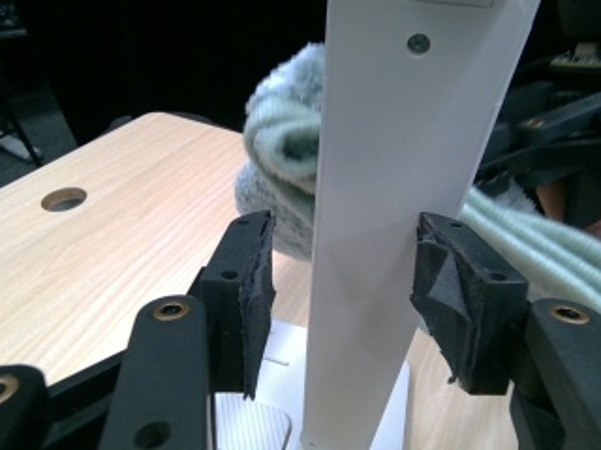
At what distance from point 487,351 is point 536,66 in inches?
6.19

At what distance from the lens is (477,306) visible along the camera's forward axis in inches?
2.91

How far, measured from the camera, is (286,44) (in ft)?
3.624

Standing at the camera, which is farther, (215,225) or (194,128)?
(194,128)

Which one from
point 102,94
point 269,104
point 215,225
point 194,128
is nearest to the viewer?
point 269,104

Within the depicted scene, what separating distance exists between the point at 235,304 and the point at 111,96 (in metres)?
1.621

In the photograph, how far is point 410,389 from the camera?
31.4 cm

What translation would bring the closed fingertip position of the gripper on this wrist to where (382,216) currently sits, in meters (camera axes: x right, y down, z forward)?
(0.008, -0.009, -0.005)

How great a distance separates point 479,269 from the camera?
2.94 inches

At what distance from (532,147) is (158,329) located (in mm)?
122

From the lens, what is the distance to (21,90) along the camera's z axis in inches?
85.91

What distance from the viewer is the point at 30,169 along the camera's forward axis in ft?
5.294

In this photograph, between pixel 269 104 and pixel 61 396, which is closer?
pixel 61 396

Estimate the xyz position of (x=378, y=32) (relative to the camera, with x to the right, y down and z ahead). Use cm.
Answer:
(1.5, -3.7, 7.8)

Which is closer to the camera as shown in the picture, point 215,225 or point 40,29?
point 215,225

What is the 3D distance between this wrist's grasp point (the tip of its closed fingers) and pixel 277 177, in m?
0.034

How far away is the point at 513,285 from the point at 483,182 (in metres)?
0.067

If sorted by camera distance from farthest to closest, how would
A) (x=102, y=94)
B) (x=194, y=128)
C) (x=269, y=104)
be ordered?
(x=102, y=94), (x=194, y=128), (x=269, y=104)

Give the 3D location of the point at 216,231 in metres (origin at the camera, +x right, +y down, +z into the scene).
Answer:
(-0.092, 0.007, 0.451)

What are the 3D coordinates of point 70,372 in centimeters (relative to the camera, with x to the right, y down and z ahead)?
(-17.7, 11.3, 31.5)

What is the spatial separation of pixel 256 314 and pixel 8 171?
6.255 ft

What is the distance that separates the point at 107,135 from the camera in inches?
24.18

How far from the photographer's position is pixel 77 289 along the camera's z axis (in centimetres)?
37.9

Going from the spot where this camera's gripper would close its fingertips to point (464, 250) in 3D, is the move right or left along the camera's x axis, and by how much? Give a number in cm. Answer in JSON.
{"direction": "right", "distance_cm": 2.0}

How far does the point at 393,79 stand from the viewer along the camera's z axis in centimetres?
8.4

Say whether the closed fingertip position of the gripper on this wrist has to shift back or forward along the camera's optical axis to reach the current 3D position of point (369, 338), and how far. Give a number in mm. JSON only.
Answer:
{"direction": "forward", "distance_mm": 49}
